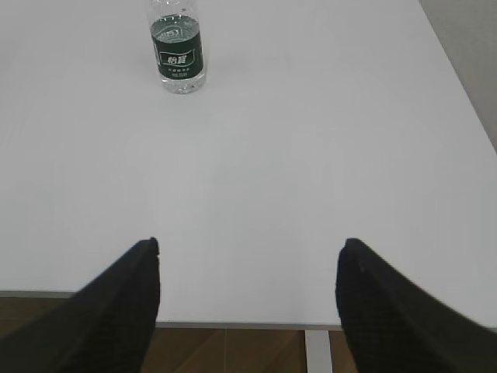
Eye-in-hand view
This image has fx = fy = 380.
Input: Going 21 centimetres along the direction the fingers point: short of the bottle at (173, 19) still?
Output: Yes.
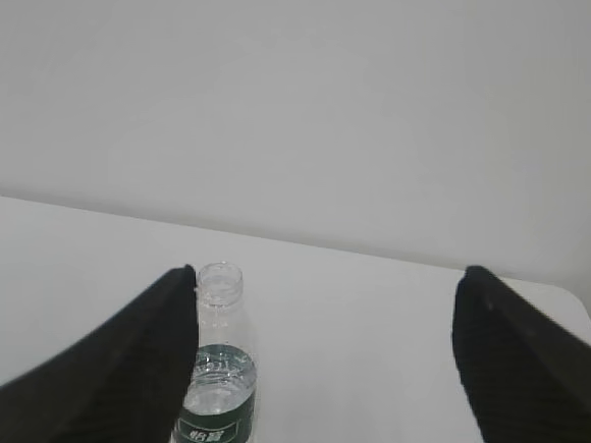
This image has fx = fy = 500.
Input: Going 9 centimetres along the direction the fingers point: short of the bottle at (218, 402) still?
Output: Yes.
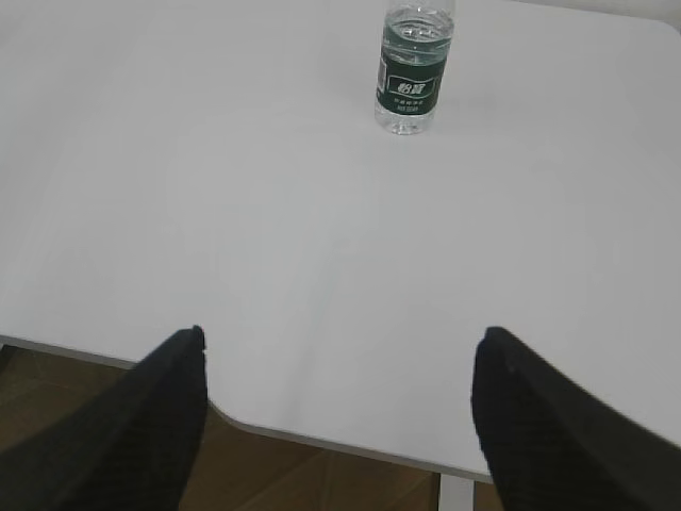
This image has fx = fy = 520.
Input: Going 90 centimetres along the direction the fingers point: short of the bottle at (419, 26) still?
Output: No.
